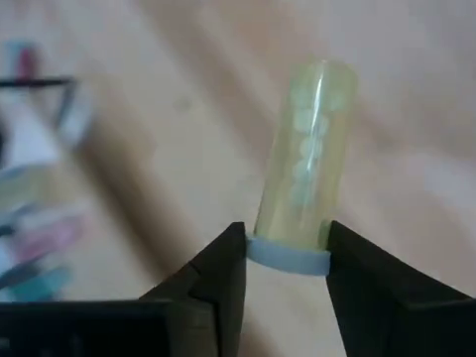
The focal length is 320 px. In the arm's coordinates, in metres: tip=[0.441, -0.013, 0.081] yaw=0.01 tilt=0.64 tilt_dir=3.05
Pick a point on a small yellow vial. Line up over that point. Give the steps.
Small yellow vial: pixel (288, 239)
Where the gripper would land: (366, 179)
Error right in the picture: about 0.010 m (as if seen from straight overhead; perspective puts the point's pixel left of the landing spot)
Error up in the picture: about 0.008 m (as if seen from straight overhead; perspective puts the point's pixel below the landing spot)
Picture right, in the arm's axes = (cos(yaw), sin(yaw)) = (cos(0.01), sin(0.01)) = (1.000, 0.010)
Picture up, in the arm's axes = (-sin(yaw), cos(yaw)) = (-0.010, 1.000)
Move = error right * picture right + error up * picture up = 0.010 * (1.000, 0.010) + 0.008 * (-0.010, 1.000) = (0.010, 0.008) m
New position = tip + move = (0.441, -0.013) + (0.010, 0.008) = (0.451, -0.005) m
Distance to move = sqrt(0.010^2 + 0.008^2) = 0.013 m
Lined up before the move (within 0.02 m)? 0.013 < 0.02, so yes
